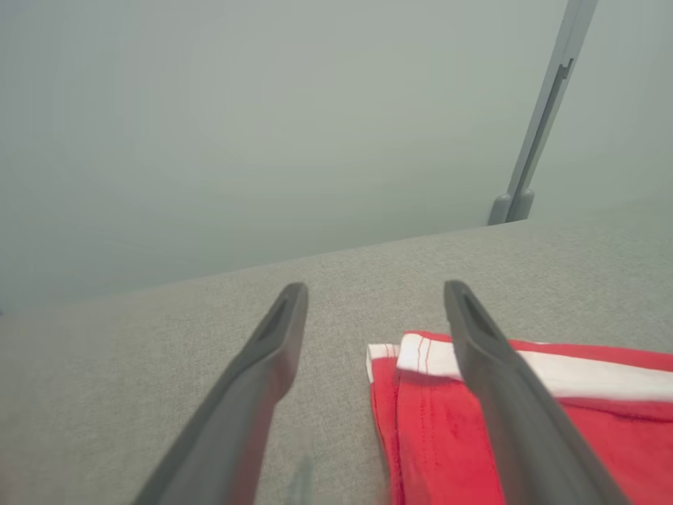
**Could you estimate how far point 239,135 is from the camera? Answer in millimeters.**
Somewhere near 470 millimeters.

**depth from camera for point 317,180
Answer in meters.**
Roughly 0.545 meters from the viewpoint.

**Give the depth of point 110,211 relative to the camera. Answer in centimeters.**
Looks like 48.3 centimeters.

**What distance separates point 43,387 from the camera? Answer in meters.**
Roughly 0.221 meters.

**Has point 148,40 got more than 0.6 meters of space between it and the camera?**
nope

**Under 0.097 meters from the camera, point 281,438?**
nope

